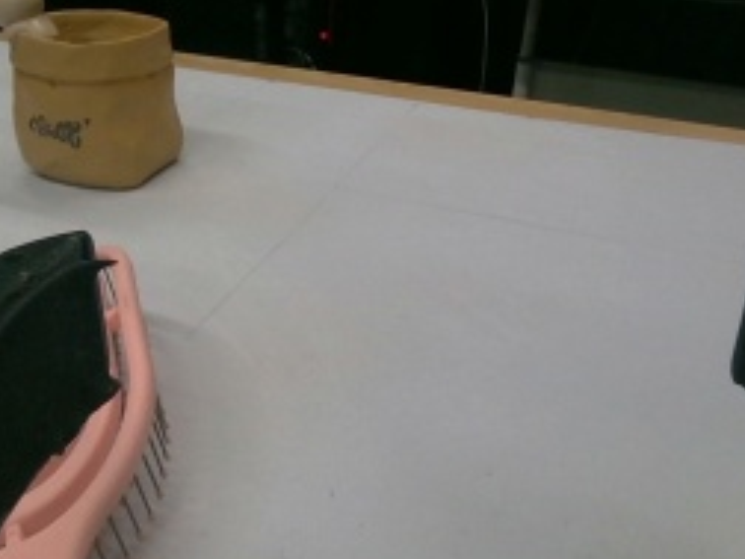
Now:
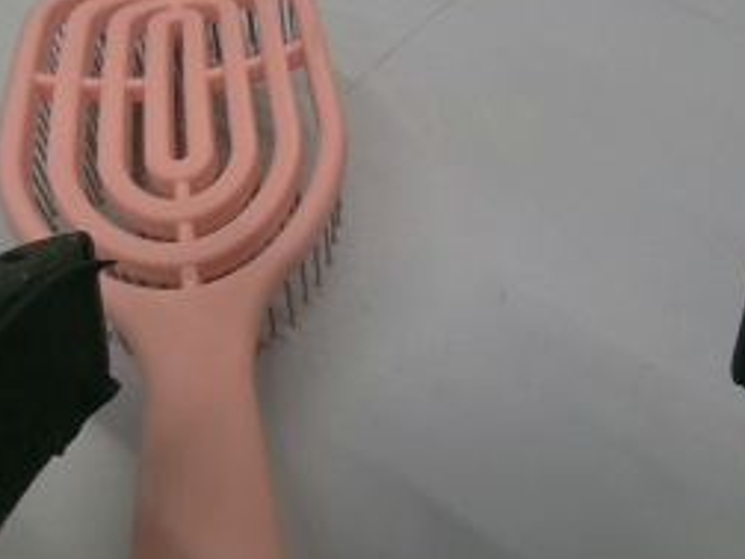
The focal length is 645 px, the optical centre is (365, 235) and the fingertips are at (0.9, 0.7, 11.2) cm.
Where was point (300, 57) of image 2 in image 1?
[117, 322]
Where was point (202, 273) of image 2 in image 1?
[26, 528]
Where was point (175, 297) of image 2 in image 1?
[0, 555]
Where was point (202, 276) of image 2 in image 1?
[25, 531]
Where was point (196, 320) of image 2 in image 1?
out of view
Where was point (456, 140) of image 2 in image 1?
[287, 361]
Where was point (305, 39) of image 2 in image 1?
[120, 306]
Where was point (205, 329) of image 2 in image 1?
out of view
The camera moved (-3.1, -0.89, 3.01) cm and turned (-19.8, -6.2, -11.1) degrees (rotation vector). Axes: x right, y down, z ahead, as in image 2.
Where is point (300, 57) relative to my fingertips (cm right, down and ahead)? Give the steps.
Match in image 1: (117, 322)
Lens distortion: small
With the camera's turn undone = (117, 322) rotated by (19.8, 6.2, 11.1) degrees = (199, 56)
Shift in x = 199 - 300 = -101 px
Pixels from centre = 199 - 365 = -166 px
Depth = (focal length * move right - pixels from centre * move ahead) / shift = (645 * (-3.1) - (-166) * 3.01) / (-101) = (-1999.5 - (-499.66)) / (-101) = -1499.84 / (-101) = 14.8 cm
Right of the camera = (x - centre x) * depth / focal length = (300 - 365) * 14.8 / 645 = -1.5 cm
Down from the camera = (y - centre y) * depth / focal length = (57 - 235) * 14.8 / 645 = -4.1 cm
From the fingertips = (right, down, depth) - fingertips = (-1.5, -4.1, 14.8) - (0.9, 0.7, 11.2) = (-2.4, -4.8, 3.6) cm
Between the fingers? no
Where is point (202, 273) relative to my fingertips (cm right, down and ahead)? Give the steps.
Match in image 1: (26, 528)
Lens distortion: small
With the camera's turn undone = (26, 528) rotated by (19.8, 6.2, 11.1) degrees = (107, 226)
Shift in x = 107 - 202 = -95 px
Pixels from centre = 107 - 365 = -258 px
Depth = (focal length * move right - pixels from centre * move ahead) / shift = (645 * (-3.1) - (-258) * 3.01) / (-95) = (-1999.5 - (-776.58)) / (-95) = -1222.92 / (-95) = 12.9 cm
Right of the camera = (x - centre x) * depth / focal length = (202 - 365) * 12.9 / 645 = -3.3 cm
Down from the camera = (y - centre y) * depth / focal length = (273 - 235) * 12.9 / 645 = 0.8 cm
From the fingertips = (right, down, depth) - fingertips = (-3.3, 0.8, 12.9) - (0.9, 0.7, 11.2) = (-4.2, 0.1, 1.7) cm
Between the fingers? maybe
